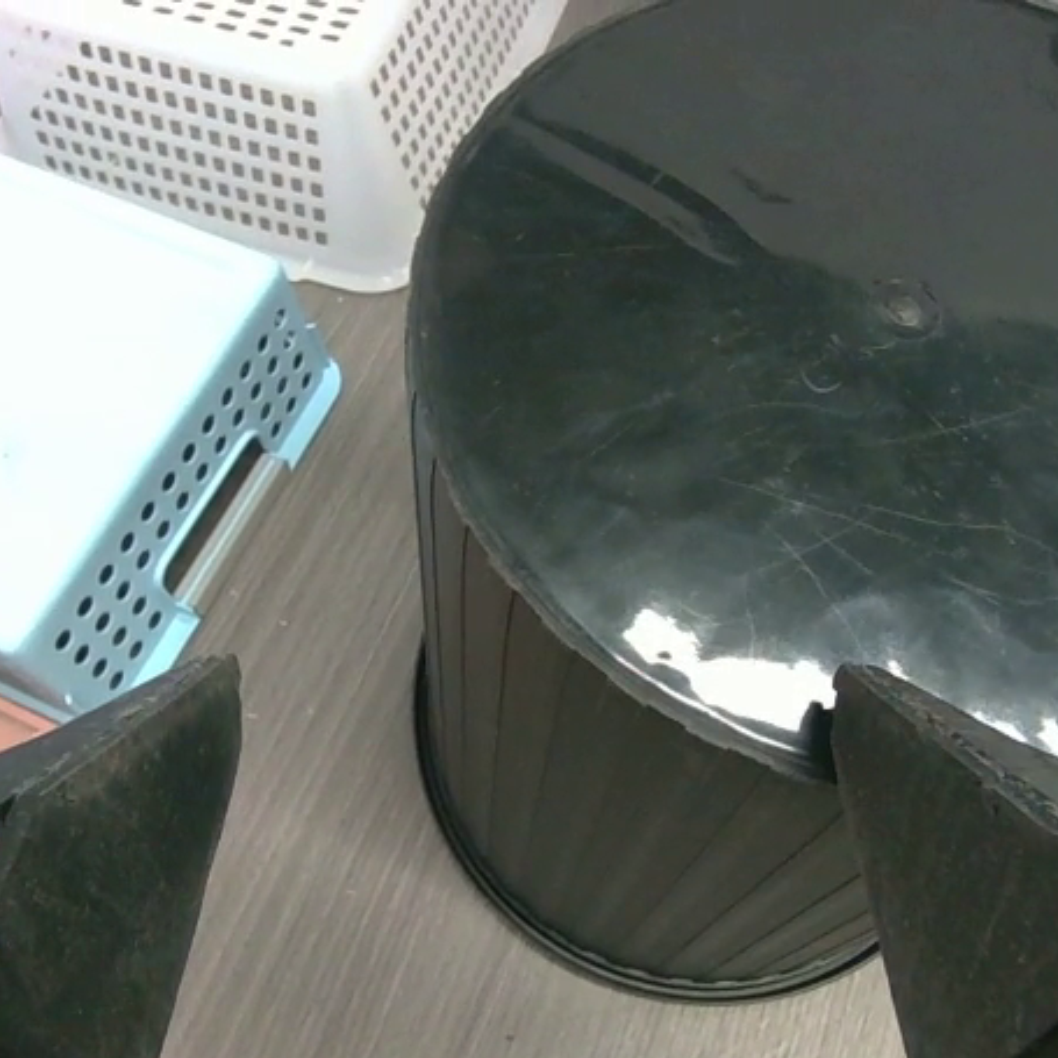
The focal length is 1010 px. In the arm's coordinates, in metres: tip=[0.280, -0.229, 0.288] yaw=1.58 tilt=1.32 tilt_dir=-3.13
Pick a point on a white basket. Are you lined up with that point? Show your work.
White basket: at (266, 117)
Going straight down, the gripper lands at: (543, 805)
Offset right in the image ≈ -0.130 m
Offset up in the image ≈ 0.336 m
Image right, in the arm's axes = (cos(yaw), sin(yaw)) = (cos(1.58), sin(1.58)) = (-0.009, 1.000)
Image up, in the arm's axes = (-sin(yaw), cos(yaw)) = (-1.000, -0.009)
Move = offset right × image right + offset up × image up = -0.130 × (-0.009, 1.000) + 0.336 × (-1.000, -0.009) = (-0.335, -0.133) m
Target = tip + move = (0.280, -0.229) + (-0.335, -0.133) = (-0.055, -0.362) m
Length of the move = √((-0.335)² + (-0.133)²) = 0.360 m
Lined up (within 0.02 m)? 0.360 ≥ 0.02, so no
